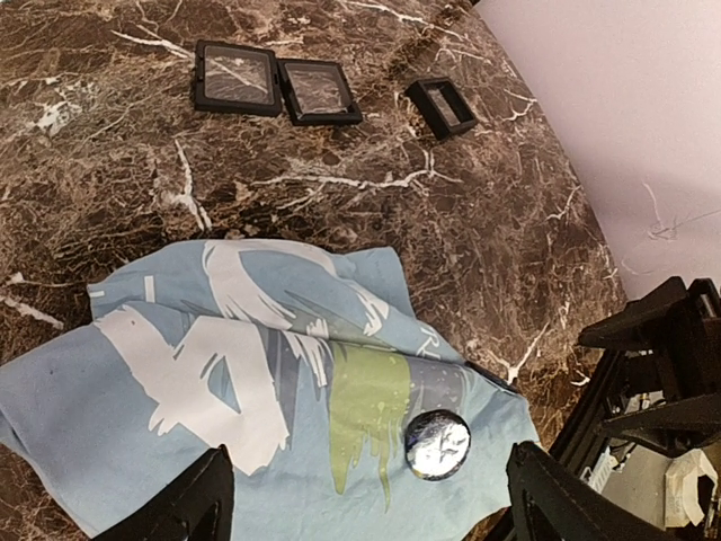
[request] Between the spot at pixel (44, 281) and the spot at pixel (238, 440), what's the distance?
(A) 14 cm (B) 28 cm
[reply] (A)
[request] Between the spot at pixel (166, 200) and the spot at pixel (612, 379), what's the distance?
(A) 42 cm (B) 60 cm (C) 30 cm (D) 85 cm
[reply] (B)
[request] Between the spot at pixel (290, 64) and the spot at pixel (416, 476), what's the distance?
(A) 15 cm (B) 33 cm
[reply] (B)
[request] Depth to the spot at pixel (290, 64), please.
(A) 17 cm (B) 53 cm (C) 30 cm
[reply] (C)
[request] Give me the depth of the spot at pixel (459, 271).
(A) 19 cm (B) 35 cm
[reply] (B)
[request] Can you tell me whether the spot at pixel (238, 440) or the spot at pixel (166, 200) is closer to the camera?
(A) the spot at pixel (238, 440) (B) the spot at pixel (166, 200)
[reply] (A)
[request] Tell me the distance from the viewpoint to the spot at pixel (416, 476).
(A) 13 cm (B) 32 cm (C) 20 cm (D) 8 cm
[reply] (C)
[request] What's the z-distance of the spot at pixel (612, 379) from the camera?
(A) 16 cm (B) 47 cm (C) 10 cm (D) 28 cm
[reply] (B)
